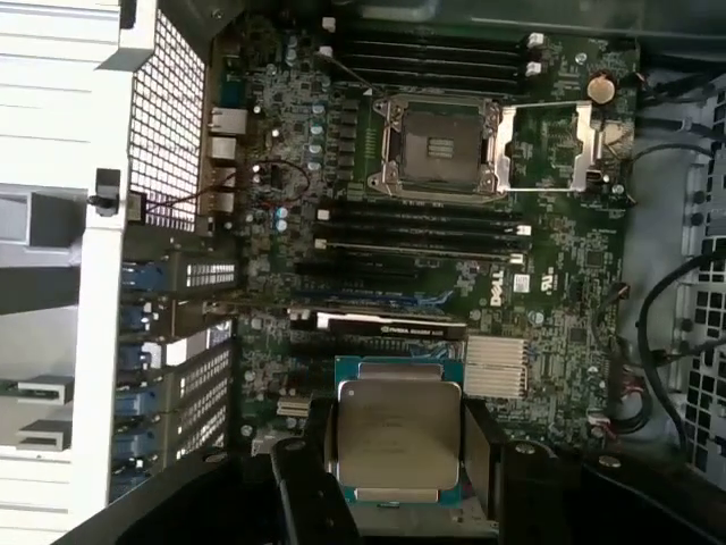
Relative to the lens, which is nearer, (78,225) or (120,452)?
(120,452)

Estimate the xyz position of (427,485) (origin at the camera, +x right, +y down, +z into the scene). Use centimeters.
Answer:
(2.2, 7.3, 15.7)

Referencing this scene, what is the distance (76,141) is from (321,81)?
0.669 ft

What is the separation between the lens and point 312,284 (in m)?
0.335

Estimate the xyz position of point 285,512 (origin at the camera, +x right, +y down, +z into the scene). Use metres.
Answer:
(-0.015, 0.045, 0.085)

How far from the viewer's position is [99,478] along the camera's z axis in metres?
0.186

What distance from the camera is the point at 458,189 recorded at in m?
0.331

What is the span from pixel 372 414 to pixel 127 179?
137 millimetres

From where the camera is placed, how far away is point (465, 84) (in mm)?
329

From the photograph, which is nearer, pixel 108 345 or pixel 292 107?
pixel 108 345

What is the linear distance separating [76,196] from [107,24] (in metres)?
0.139

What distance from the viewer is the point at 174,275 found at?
0.227 metres

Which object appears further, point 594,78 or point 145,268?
point 594,78

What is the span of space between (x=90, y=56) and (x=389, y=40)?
23.8 cm

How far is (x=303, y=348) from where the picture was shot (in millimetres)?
336

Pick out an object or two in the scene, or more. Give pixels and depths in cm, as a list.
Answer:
- chip (396, 437): 15.6 cm

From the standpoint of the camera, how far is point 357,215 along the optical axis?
329 millimetres

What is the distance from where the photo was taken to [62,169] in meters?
0.355
